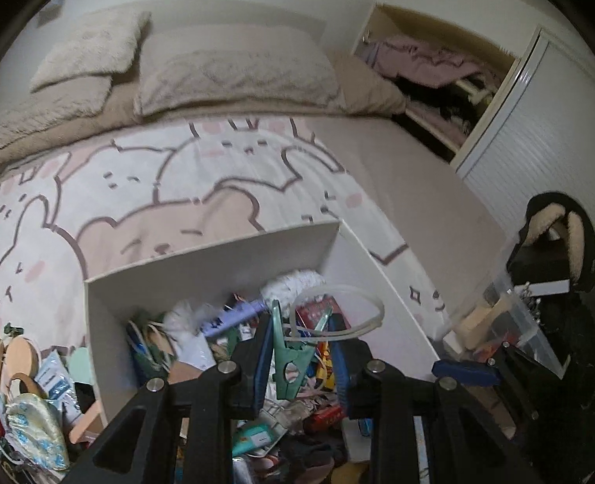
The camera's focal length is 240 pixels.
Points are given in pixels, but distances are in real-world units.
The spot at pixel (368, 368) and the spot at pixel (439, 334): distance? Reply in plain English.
Measured point to point, the spot at pixel (368, 368) and the spot at pixel (439, 334) are 0.343 m apart.
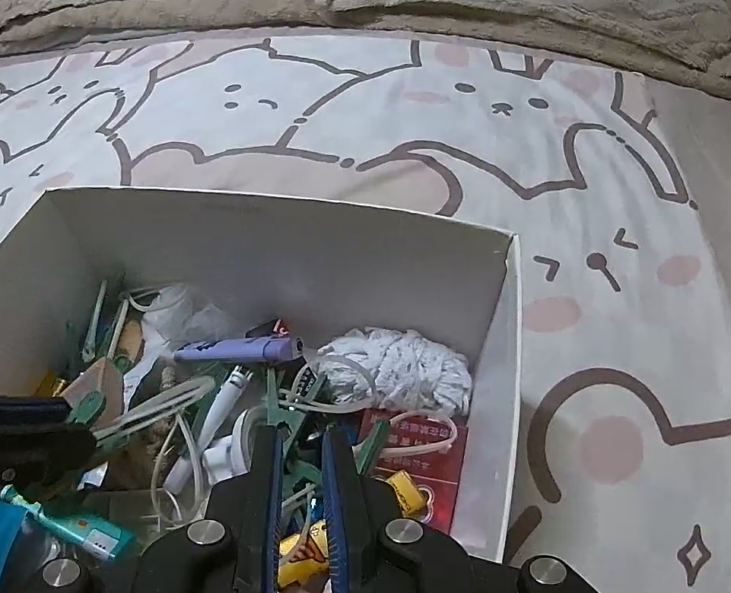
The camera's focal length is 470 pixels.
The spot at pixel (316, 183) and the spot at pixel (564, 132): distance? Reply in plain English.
Measured point to point, the spot at pixel (316, 183) and the spot at pixel (564, 132) are 0.271 m apart.
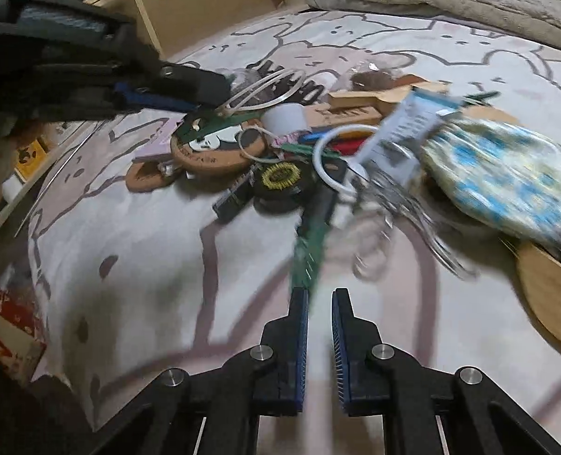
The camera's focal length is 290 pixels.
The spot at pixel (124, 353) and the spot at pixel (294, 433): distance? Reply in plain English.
Measured point to point, the spot at pixel (124, 353) and the spot at pixel (294, 433) are 0.134 m apart.
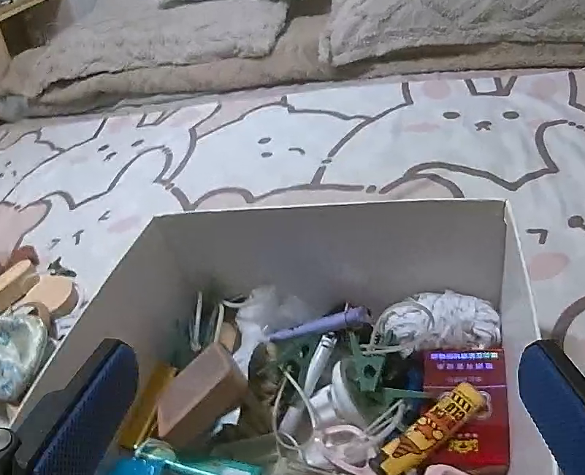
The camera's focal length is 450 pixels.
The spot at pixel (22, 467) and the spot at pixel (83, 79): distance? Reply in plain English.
Measured point to point, the spot at pixel (22, 467) and the spot at pixel (83, 79) are 1.063 m apart.
